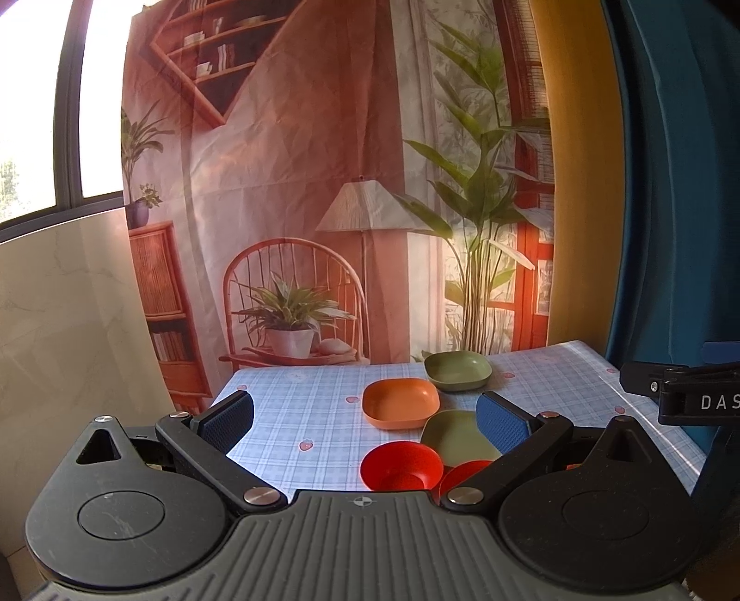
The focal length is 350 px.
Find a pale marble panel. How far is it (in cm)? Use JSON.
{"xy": [69, 324], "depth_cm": 78.9}
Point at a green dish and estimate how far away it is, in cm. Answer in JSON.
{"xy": [457, 369], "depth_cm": 75.9}
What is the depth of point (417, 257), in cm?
82.0
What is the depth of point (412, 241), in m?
0.808
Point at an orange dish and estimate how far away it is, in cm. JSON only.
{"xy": [400, 401], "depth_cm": 66.3}
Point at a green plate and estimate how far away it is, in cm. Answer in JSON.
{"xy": [456, 436], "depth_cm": 54.4}
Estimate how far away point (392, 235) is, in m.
0.807
